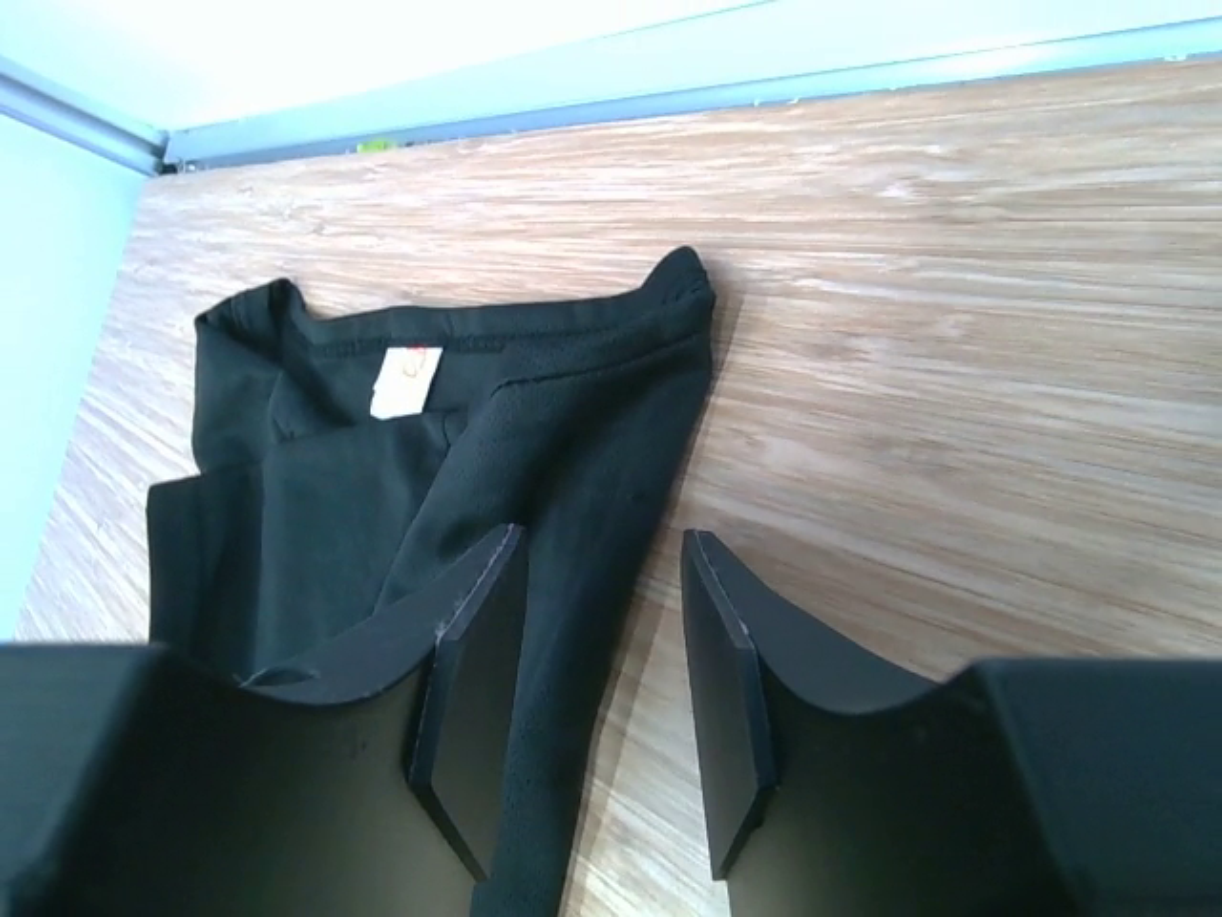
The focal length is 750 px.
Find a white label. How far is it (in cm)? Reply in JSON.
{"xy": [409, 367], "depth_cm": 22.6}
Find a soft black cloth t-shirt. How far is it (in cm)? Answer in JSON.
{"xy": [325, 511], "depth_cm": 23.8}
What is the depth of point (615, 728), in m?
0.154
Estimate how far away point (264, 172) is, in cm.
33.6
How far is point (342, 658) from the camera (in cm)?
8.1
